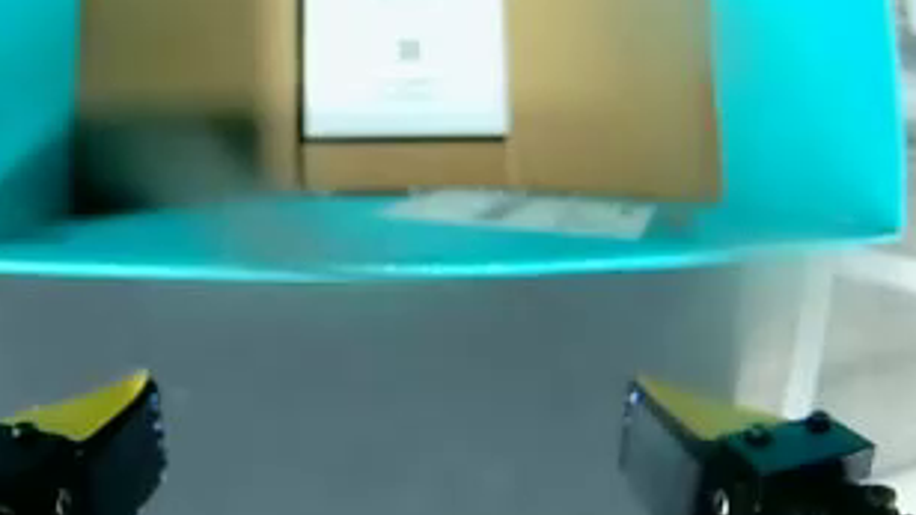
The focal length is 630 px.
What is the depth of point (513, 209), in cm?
28.0
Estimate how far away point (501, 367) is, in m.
0.348
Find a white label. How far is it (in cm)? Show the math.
Pixel: (405, 58)
Endpoints: (304, 1), (501, 1)
Size in the image = 501 - 304 = 197 px
Actual size: about 11.1 cm
Distance = focal length * actual size / size in the image = 630 * 11.1 / 197 = 35.5 cm
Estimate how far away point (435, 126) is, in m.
0.345
